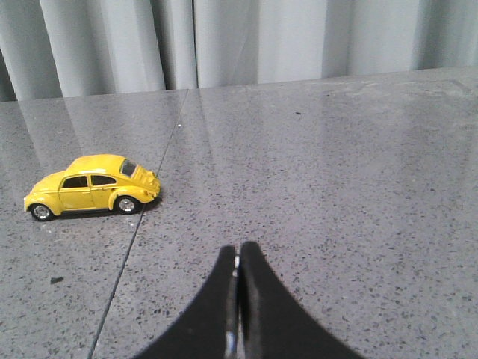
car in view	yes
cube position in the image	cube not found
